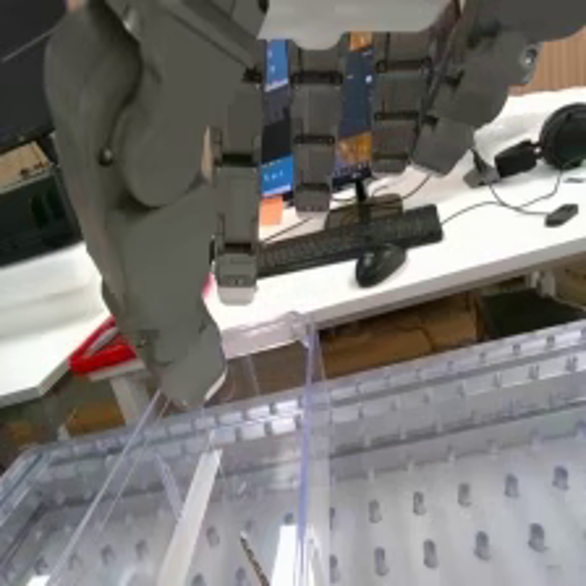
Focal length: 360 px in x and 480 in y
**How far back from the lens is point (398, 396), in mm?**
272 mm

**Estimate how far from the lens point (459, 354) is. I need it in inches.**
11 in

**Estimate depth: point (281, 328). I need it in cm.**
26 cm

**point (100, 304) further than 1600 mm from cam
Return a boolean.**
false

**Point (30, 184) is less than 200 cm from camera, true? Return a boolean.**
true

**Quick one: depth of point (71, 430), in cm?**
65 cm

